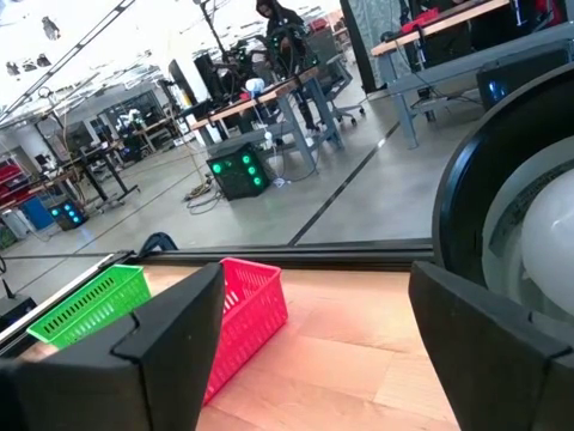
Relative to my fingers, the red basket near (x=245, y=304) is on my left.
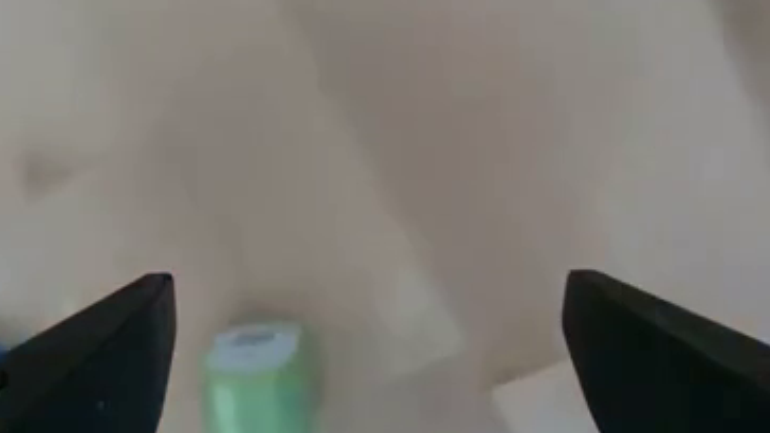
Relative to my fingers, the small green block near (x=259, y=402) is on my left.
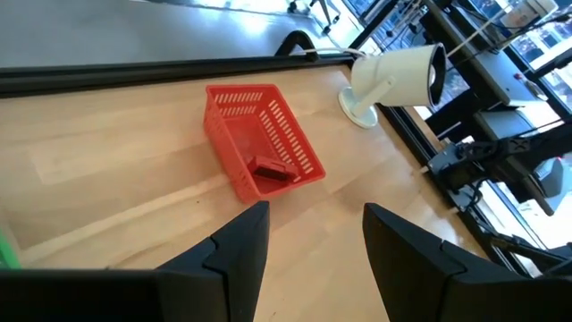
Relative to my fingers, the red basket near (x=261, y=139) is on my left.
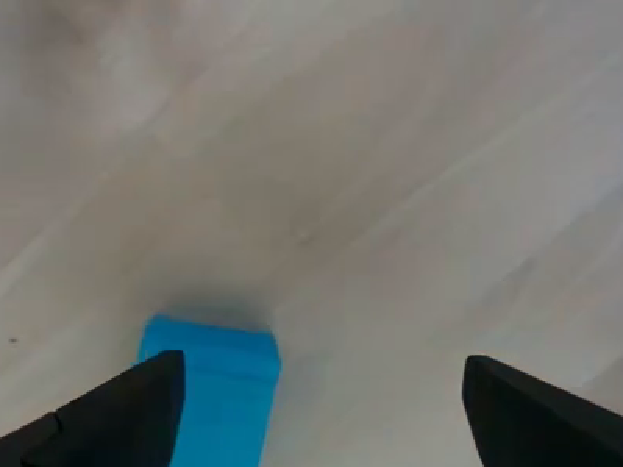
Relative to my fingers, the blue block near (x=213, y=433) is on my left.
